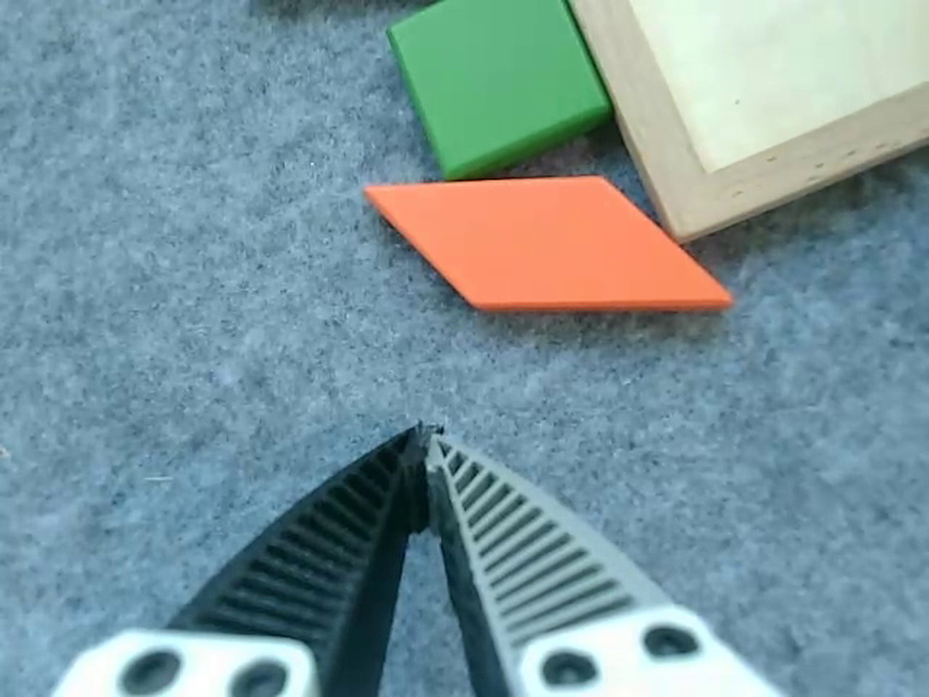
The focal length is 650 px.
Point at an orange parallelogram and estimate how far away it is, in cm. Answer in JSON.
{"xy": [517, 243], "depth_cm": 12.6}
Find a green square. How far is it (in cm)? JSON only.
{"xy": [501, 76], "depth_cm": 12.8}
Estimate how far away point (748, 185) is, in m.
0.12
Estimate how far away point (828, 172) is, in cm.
11.8
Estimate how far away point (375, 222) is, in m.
0.14
